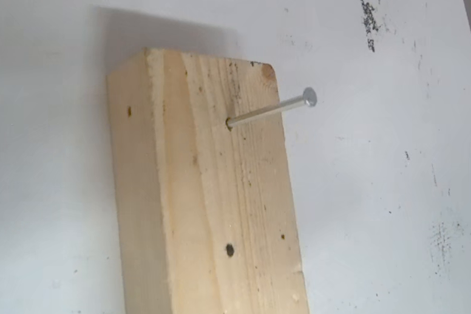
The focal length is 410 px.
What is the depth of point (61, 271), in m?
0.168
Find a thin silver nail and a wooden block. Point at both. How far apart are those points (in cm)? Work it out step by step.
Thin silver nail: at (231, 121), depth ≈ 19.0 cm
Wooden block: at (215, 288), depth ≈ 16.8 cm
Offset in the image plane ≈ 6.5 cm
Depth offset = 19.0 - 16.8 = 2.2 cm
Total distance = √(offset in the image plane² + depth offset²) = √(6.5² + 2.2²) = 6.9 cm
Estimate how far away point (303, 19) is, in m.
0.316
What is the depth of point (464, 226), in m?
0.443
